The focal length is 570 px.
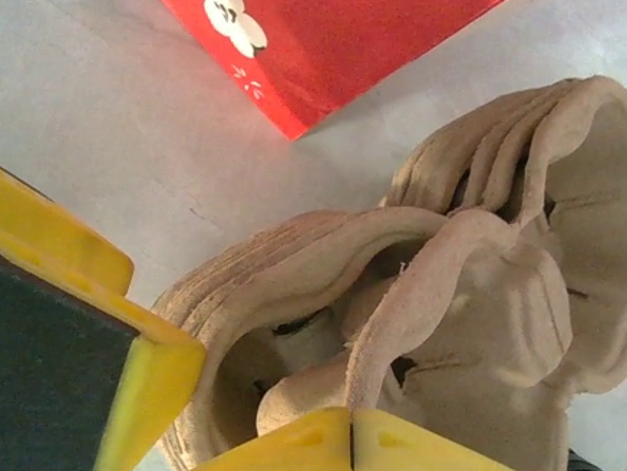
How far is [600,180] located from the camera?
0.20 m

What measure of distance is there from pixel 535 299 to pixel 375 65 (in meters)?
0.09

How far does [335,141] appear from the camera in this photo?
278 mm

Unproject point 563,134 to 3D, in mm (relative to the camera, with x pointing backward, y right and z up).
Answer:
(-170, 77, 31)

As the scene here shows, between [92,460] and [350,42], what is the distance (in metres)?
0.13

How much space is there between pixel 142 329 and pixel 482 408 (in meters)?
0.12

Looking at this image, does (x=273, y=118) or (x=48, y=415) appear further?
(x=273, y=118)

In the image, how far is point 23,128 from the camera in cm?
23.7

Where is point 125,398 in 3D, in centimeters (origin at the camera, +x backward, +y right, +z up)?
(-10.2, -3.3, -2.9)

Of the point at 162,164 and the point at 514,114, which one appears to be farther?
the point at 162,164

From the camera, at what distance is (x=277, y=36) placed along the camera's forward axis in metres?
0.20

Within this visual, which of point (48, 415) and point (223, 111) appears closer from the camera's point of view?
point (48, 415)

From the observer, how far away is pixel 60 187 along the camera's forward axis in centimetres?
24.0

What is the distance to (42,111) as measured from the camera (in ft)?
0.79

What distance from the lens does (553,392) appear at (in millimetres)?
193

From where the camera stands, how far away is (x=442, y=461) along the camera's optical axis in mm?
72

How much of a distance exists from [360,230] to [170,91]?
14.3cm

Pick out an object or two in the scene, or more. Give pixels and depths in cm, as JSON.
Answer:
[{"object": "top carrier", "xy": [492, 297], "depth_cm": 17.5}]
